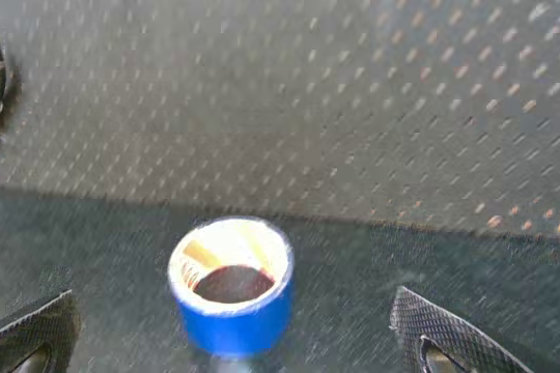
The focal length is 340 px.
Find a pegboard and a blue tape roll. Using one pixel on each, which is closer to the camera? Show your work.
Pegboard: at (365, 109), depth: about 29.7 cm
Blue tape roll: at (235, 330), depth: about 21.1 cm
Compare the depths: 21.1 < 29.7
Closer to the camera: blue tape roll
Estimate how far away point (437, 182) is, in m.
0.308
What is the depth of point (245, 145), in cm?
33.9
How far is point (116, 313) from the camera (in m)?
0.270
